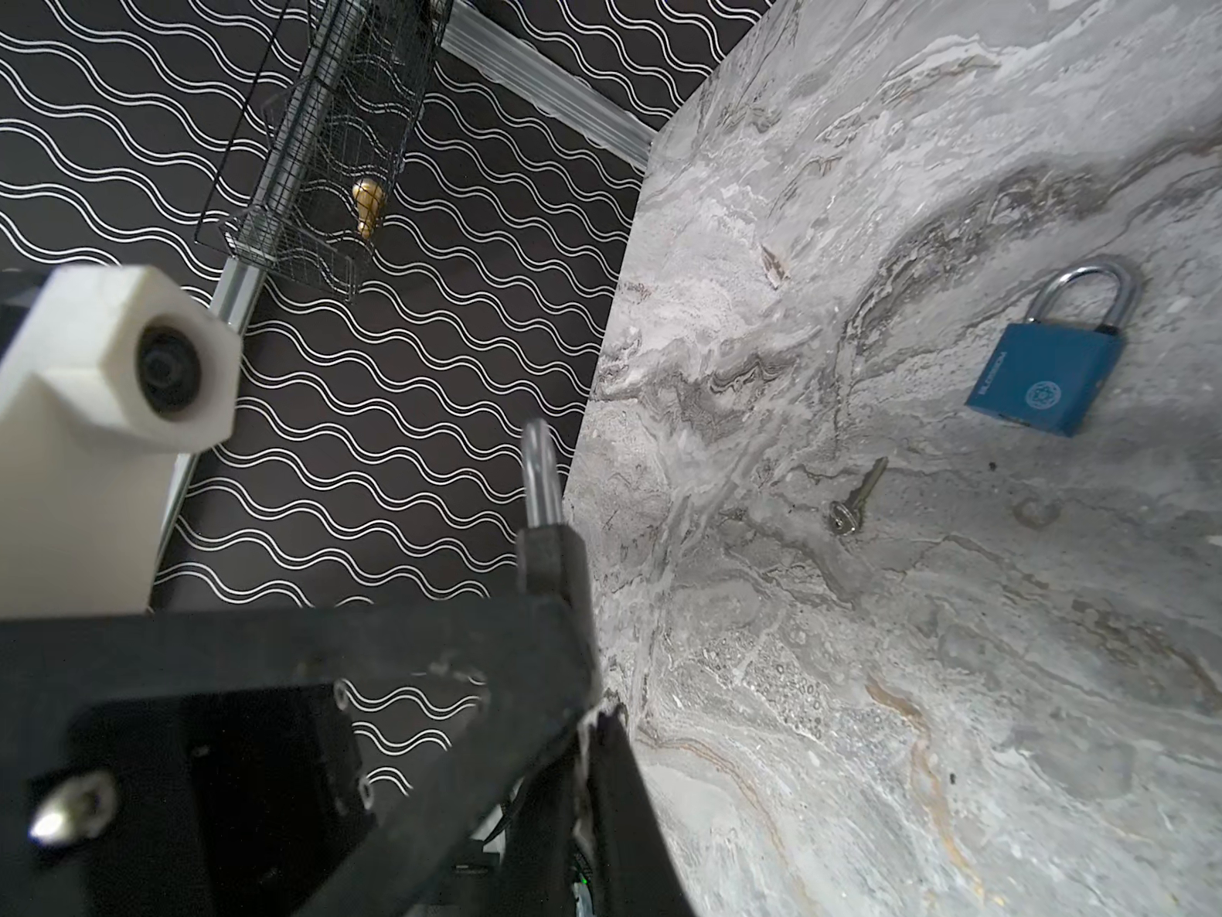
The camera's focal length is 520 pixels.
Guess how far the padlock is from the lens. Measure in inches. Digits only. 7.6
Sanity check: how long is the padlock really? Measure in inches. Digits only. 2.6
